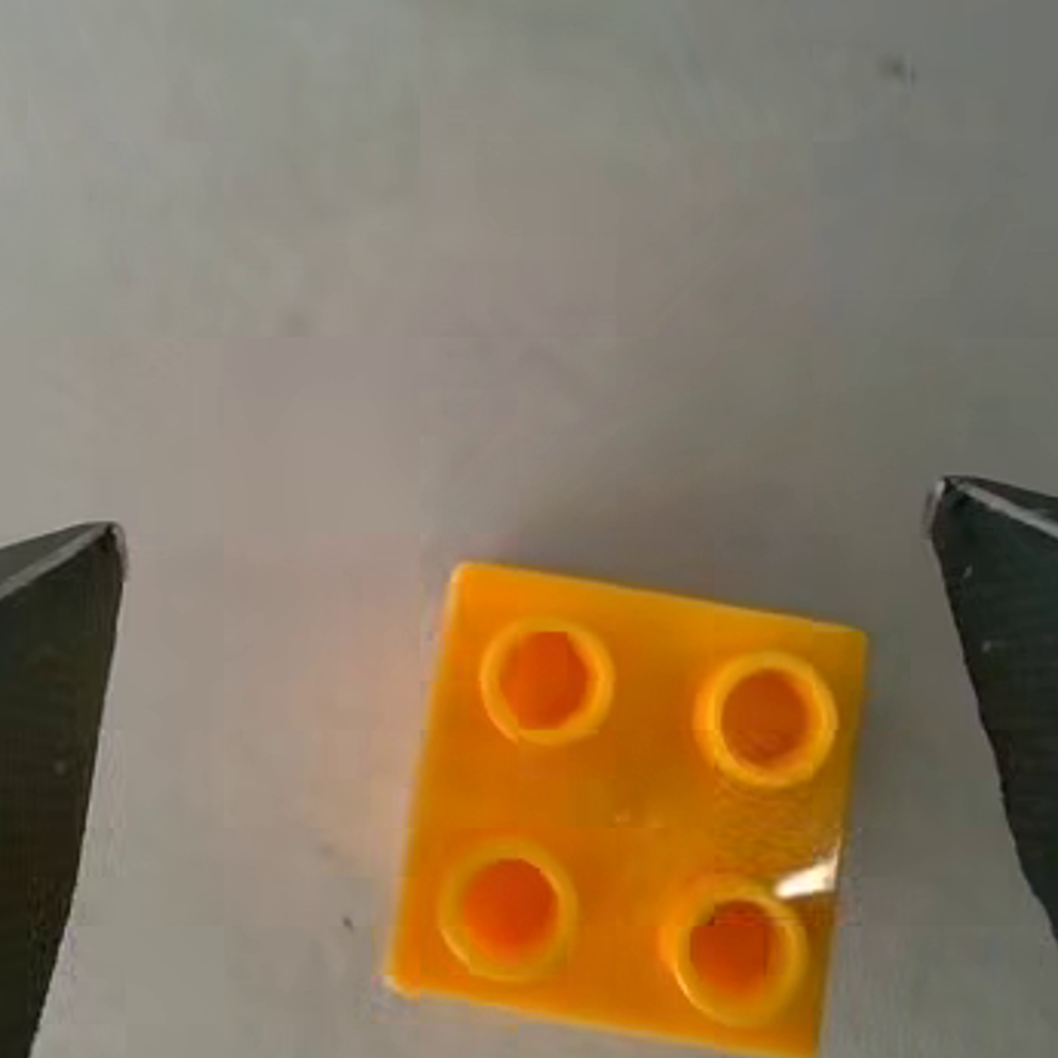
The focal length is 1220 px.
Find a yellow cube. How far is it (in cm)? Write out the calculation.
Location: (633, 808)
Endpoints: (595, 1030), (672, 595)
Size in the image = sqrt((672 - 595)^2 + (1030 - 595)^2) = 442 px
True size ≈ 3.5 cm
Distance = focal length * true size / size in the image = 1220 * 3.5 / 442 = 9.7 cm
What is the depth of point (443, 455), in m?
0.13
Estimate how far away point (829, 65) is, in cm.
13.1
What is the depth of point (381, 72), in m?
0.14
